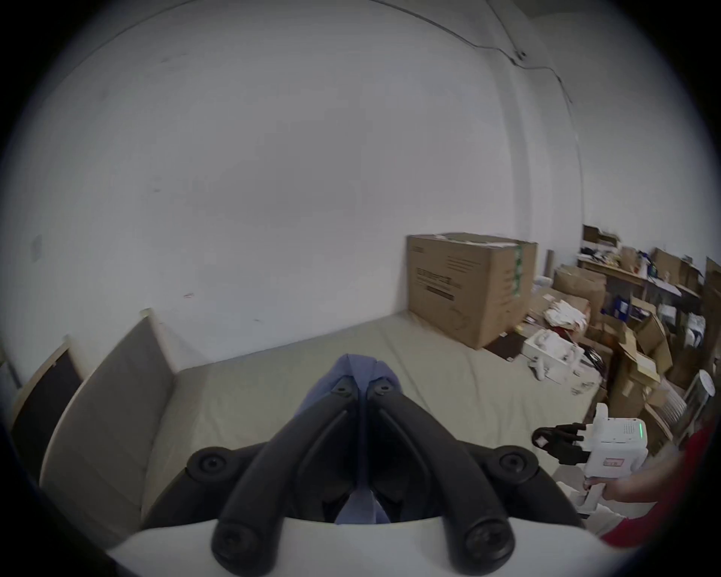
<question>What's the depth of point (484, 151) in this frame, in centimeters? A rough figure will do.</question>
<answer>137 cm</answer>
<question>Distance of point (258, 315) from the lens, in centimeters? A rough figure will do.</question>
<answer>101 cm</answer>
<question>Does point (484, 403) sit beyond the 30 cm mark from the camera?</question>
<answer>Yes</answer>
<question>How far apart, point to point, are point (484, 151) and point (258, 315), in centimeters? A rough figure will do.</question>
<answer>209 cm</answer>
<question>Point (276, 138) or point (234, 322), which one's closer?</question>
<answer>Point (276, 138)</answer>
